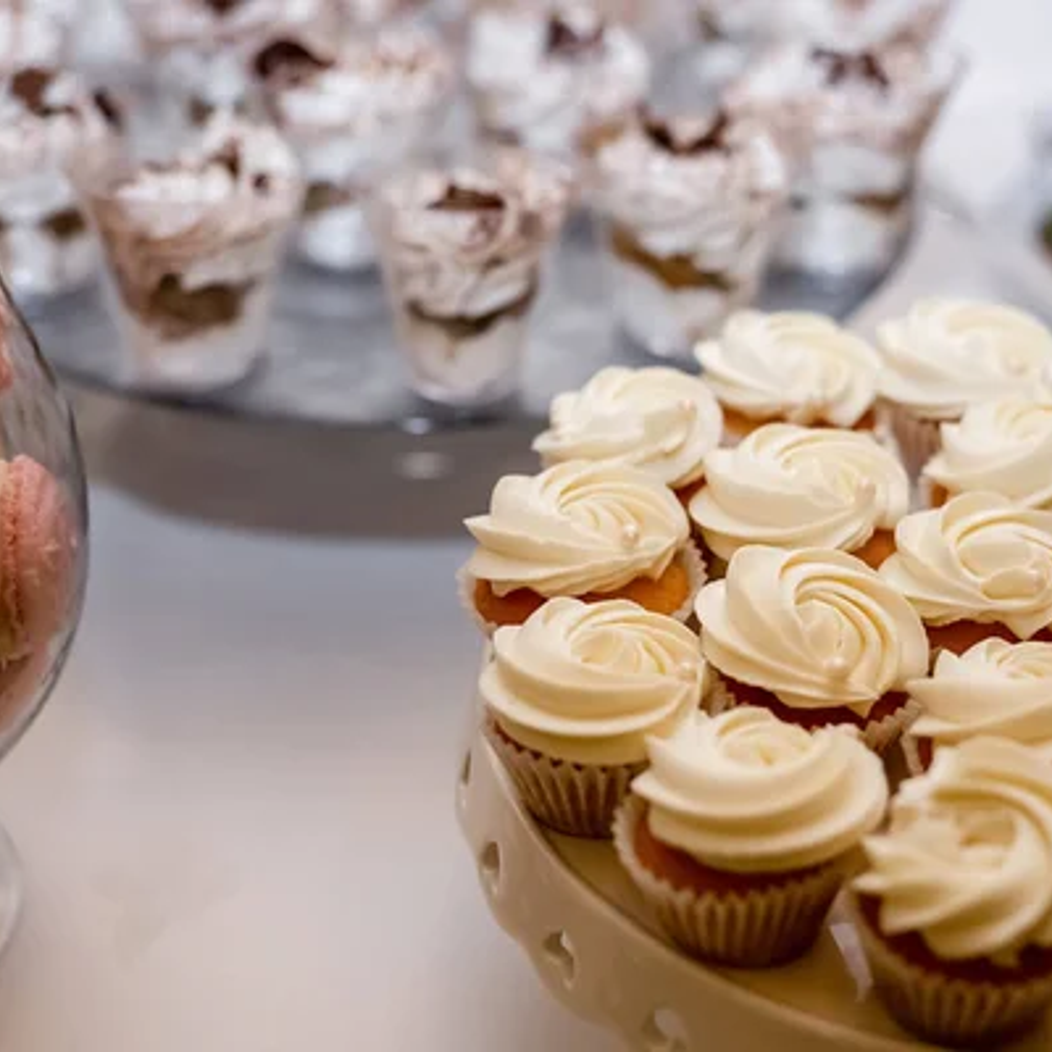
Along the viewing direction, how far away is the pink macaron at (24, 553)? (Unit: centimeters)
59.6 cm.
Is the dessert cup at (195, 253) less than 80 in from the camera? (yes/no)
Yes.
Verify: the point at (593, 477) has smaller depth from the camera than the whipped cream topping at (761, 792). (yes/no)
No.
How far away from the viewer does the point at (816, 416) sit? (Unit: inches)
28.7 in.
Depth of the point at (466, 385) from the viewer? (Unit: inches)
33.4 in.
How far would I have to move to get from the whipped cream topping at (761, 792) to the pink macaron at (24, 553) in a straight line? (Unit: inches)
6.6 in.
